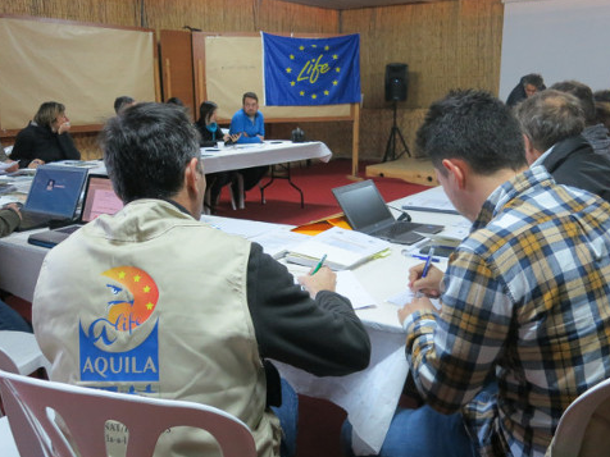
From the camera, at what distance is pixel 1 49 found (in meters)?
5.73

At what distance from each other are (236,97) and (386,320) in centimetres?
702

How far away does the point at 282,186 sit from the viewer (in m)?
7.79

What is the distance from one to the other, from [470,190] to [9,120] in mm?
5690

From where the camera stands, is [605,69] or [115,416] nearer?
[115,416]

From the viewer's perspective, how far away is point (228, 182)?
5.98 metres

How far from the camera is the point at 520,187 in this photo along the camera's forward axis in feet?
3.74

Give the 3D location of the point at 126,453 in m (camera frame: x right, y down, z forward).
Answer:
(-0.25, 0.31, 0.81)

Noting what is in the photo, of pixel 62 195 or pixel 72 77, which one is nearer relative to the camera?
pixel 62 195

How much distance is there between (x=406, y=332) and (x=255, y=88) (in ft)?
24.0

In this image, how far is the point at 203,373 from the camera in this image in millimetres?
895

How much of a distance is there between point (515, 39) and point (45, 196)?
783 centimetres

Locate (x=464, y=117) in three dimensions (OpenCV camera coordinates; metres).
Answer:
(0.32, -0.22, 1.24)

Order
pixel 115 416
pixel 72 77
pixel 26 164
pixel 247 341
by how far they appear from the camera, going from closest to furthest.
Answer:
pixel 115 416
pixel 247 341
pixel 26 164
pixel 72 77

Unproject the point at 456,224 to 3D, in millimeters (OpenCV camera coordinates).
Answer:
(586, -13, 2347)

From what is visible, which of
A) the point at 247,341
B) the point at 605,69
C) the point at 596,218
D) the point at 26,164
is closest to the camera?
the point at 247,341

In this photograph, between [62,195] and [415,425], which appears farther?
[62,195]

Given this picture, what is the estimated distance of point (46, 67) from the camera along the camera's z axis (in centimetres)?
614

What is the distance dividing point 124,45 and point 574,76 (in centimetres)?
585

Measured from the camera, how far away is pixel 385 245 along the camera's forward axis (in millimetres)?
1954

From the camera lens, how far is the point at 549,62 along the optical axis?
847 cm

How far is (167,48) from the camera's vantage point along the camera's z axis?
24.0 feet

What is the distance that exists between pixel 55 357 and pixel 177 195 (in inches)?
14.4
